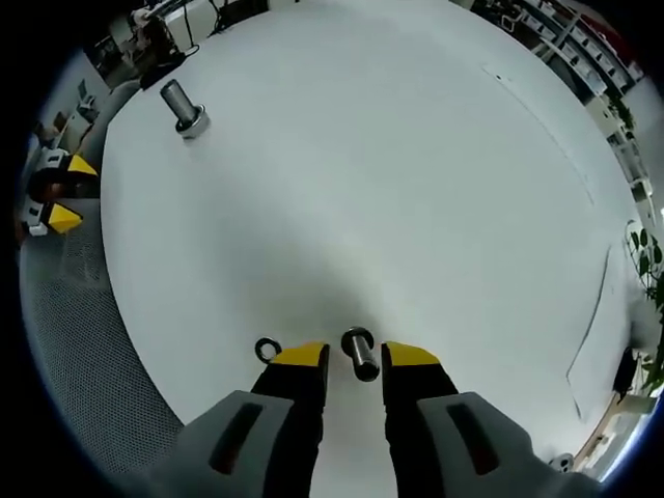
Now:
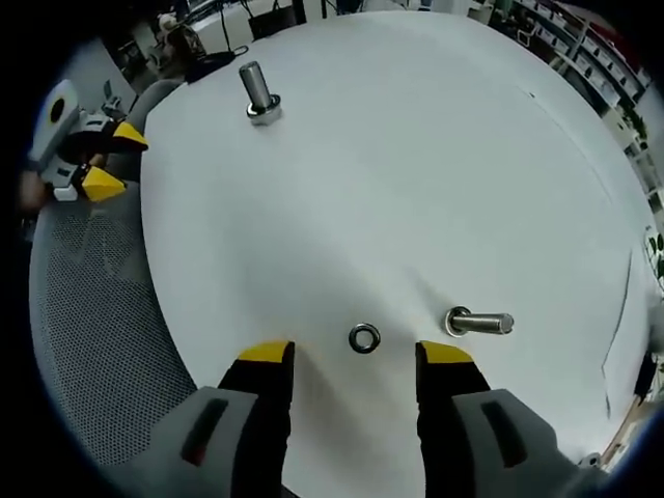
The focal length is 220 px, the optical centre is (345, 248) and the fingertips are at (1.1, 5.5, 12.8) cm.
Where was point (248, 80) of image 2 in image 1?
[169, 98]
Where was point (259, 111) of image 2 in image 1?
[186, 125]
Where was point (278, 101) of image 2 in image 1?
[203, 112]
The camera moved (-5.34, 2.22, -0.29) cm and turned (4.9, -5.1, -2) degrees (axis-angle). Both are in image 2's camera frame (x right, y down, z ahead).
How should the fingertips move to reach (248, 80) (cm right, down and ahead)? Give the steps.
Same point in image 1: (169, 98)
Lens distortion: too large to triangulate
Depth: about 13.6 cm
Right of the camera: about -8.5 cm
Down from the camera: about -14.8 cm
Offset = (right, down, depth) - fingertips = (-8.5, -14.8, 13.6) - (1.1, 5.5, 12.8) = (-9.6, -20.3, 0.8) cm
Between the fingers? no
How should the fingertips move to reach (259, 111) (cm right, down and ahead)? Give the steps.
Same point in image 1: (186, 125)
Lens distortion: too large to triangulate
Depth: about 17.2 cm
Right of the camera: about -8.3 cm
Down from the camera: about -13.4 cm
Offset = (right, down, depth) - fingertips = (-8.3, -13.4, 17.2) - (1.1, 5.5, 12.8) = (-9.4, -18.9, 4.4) cm
Between the fingers? no
